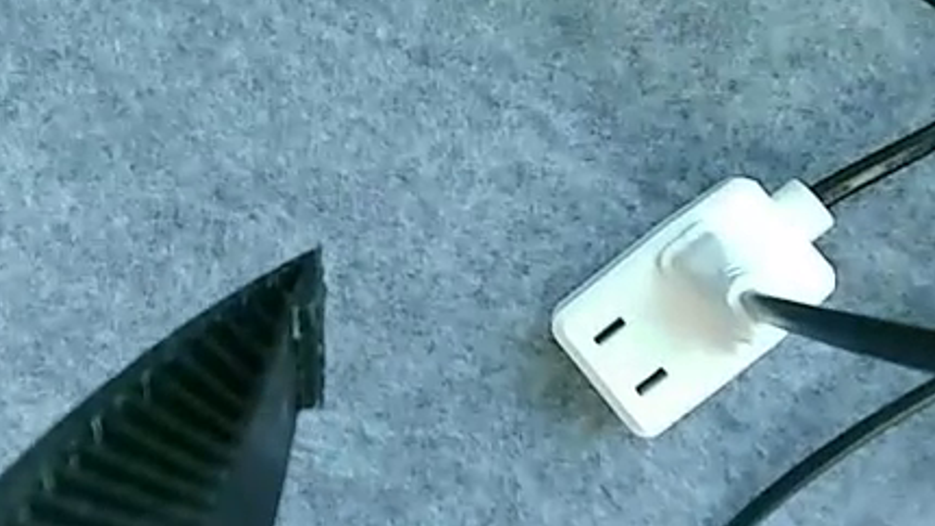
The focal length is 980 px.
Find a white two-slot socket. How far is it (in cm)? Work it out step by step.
Location: (651, 335)
Endpoints: (592, 383), (820, 205)
Size in pixels = √((820 − 592)² + (383 − 205)²) = 289 px
True size ≈ 5.5 cm
Distance from the camera = focal length × true size ÷ size in pixels = 980 × 5.5 ÷ 289 = 18.7 cm
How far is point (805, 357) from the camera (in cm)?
19.9
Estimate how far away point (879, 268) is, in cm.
19.7
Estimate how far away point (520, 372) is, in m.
0.208
